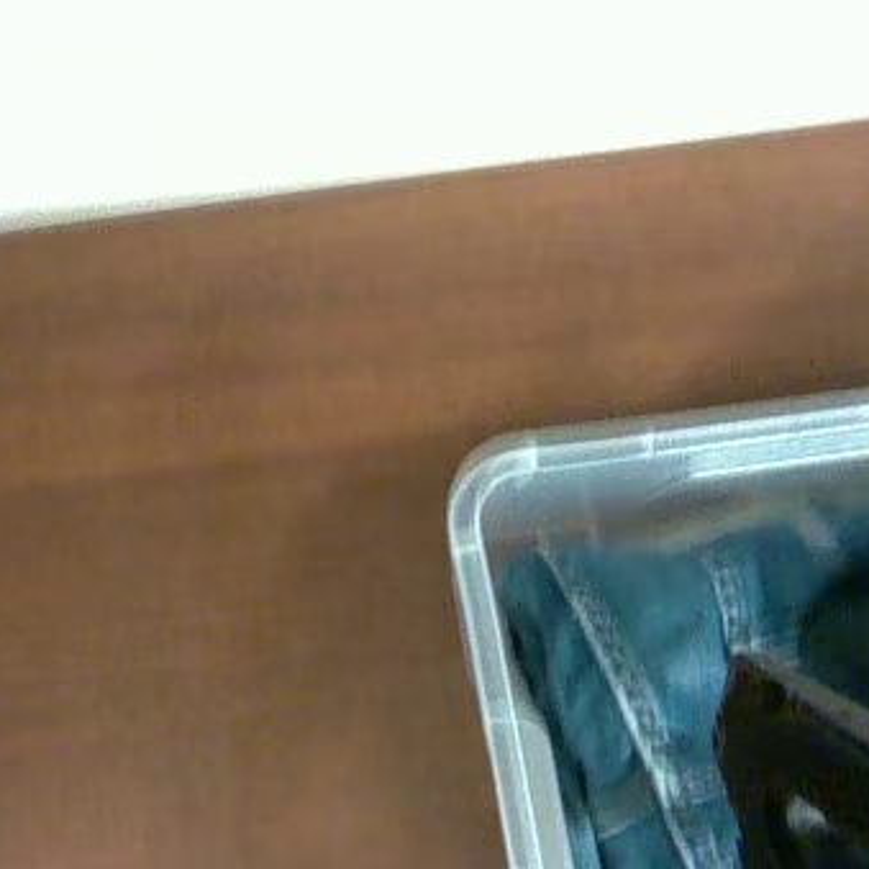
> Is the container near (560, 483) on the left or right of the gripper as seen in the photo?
right
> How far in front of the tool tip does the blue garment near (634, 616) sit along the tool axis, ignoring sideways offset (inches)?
6.9 inches
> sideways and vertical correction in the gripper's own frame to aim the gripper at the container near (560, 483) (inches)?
right 3.6 inches and down 3.6 inches
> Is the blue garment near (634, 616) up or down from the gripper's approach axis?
down
